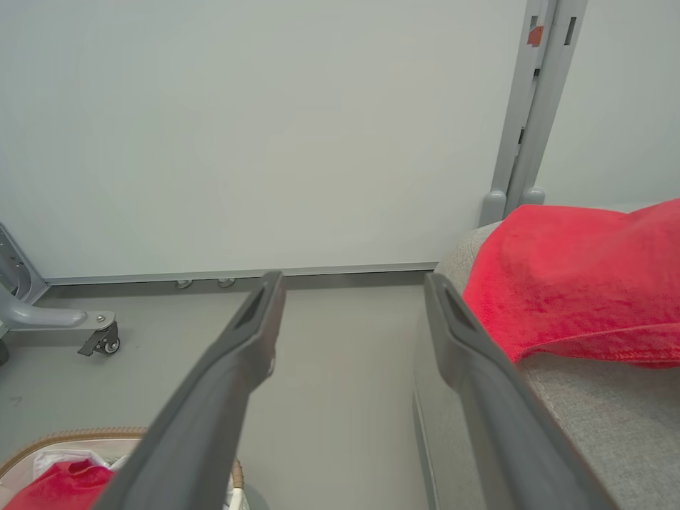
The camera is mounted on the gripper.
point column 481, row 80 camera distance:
517 mm.
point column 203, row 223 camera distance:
671 mm.
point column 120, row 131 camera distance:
566 mm.
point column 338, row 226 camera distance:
675 mm.
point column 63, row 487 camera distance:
385 mm.
